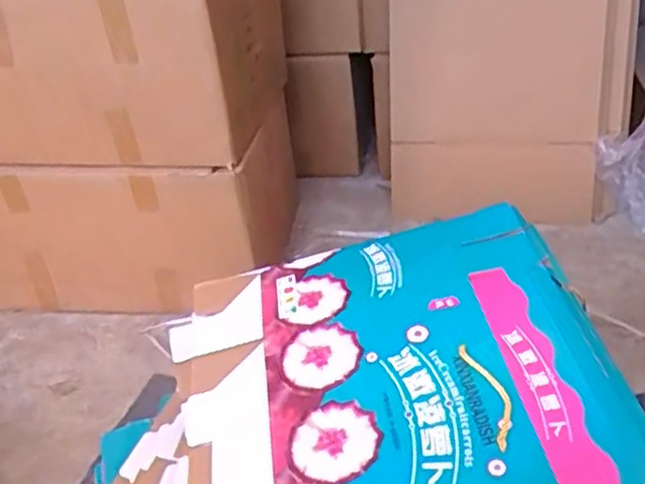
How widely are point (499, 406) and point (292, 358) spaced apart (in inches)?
9.82

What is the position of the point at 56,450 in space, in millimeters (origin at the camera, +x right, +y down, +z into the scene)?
(-405, 319, 1051)

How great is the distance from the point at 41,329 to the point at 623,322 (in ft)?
3.569

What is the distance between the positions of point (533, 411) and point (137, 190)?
0.803m

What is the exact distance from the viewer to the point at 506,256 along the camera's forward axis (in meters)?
0.850

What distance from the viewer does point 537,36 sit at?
1.681 m

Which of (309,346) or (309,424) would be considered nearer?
(309,424)

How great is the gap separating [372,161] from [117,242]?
0.742m

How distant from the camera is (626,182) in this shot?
1397mm

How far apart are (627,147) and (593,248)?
0.734ft

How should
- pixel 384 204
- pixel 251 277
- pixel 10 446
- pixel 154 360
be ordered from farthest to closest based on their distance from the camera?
pixel 384 204 > pixel 154 360 > pixel 10 446 > pixel 251 277

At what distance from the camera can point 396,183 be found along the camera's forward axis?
1.529 metres

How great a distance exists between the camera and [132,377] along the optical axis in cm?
116.6

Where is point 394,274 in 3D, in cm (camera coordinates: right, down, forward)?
(9.4, 4.3, 86.9)

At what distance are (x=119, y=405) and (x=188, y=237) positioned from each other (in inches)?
13.18

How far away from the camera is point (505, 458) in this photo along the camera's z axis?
0.639 metres

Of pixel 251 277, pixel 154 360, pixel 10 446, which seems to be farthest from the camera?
pixel 154 360

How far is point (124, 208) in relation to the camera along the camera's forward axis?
4.100 feet

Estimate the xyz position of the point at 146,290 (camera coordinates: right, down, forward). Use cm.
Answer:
(-36.3, 10.1, 141.0)

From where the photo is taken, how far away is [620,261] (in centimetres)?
135.5

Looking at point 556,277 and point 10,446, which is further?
point 10,446

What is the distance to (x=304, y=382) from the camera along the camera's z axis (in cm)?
77.1

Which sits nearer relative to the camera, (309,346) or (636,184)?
(309,346)
